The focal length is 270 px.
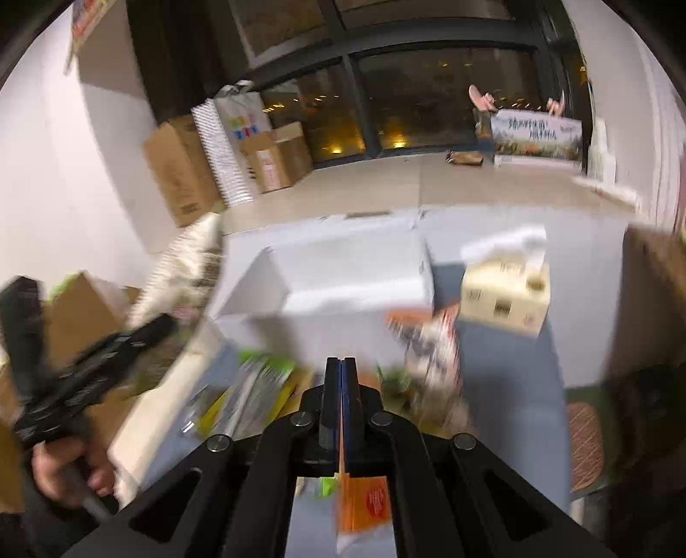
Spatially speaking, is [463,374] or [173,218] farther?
[173,218]

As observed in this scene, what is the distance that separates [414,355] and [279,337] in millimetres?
175

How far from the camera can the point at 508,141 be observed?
542 millimetres

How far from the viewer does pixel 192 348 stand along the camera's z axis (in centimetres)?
86.5

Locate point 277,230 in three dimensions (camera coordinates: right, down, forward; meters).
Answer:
(-0.143, -0.106, 0.563)

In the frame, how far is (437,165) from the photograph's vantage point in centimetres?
67.5

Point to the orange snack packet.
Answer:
(364,499)

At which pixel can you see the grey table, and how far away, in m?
(510, 387), 0.266 m

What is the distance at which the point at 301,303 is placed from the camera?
0.517m

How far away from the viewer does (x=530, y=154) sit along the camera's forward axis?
1.759 ft

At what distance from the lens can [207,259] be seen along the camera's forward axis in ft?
0.667

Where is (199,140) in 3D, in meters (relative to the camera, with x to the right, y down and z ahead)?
(-0.486, -0.486, 0.727)

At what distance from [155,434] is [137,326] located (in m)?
0.758

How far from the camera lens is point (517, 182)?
1.551ft

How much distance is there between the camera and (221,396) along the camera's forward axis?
0.305 meters

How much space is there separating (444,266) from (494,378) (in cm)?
25.8

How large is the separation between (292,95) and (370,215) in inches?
29.86

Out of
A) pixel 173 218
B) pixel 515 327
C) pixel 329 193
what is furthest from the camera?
pixel 173 218

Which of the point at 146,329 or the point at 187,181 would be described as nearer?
the point at 146,329
